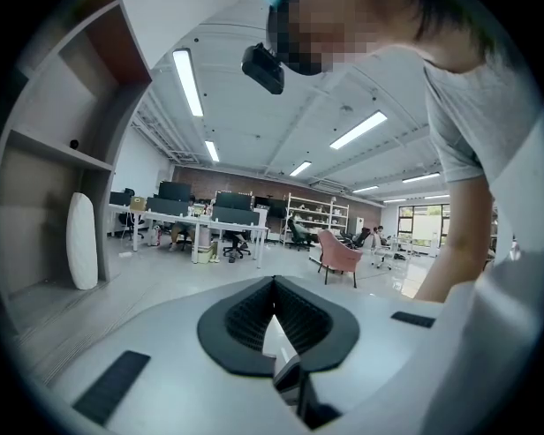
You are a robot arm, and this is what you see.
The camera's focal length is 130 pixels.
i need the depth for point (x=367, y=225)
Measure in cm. 530.5
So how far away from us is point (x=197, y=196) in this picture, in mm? 4403
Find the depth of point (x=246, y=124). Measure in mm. 2522
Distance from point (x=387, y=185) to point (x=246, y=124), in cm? 542.6
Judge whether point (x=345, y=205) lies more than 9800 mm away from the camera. No
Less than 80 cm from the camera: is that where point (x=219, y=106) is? No
